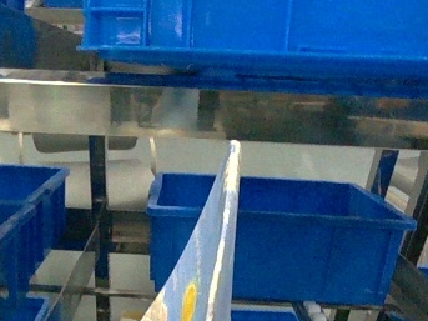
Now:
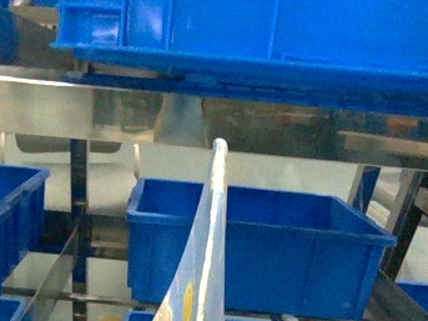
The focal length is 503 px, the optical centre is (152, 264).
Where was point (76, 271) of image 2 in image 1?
[99, 266]
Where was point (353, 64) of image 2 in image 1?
[366, 52]
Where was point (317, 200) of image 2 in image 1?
[335, 187]
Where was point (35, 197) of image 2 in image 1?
[56, 196]
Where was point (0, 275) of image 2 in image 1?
[27, 272]
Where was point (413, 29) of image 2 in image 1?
[424, 16]
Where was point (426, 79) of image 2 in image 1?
out of view
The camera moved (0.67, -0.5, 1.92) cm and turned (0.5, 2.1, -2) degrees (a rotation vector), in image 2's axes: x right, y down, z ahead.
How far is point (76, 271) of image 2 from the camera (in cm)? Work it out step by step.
In image 1: (99, 266)
Lens distortion: small
Corrected for the turn = (99, 266) rotated by (-0.5, -2.1, 2) degrees = (80, 268)
Parallax in x = 80 - 76 = 4 px, too small to triangulate
Depth ≈ 121.0 cm
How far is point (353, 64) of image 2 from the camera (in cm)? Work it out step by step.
In image 1: (366, 52)
Lens distortion: small
Corrected for the turn = (366, 52) rotated by (-0.5, -2.1, 2) degrees = (351, 67)
Parallax in y = 67 - 64 = 3 px, too small to triangulate
Depth ≈ 31.7 cm
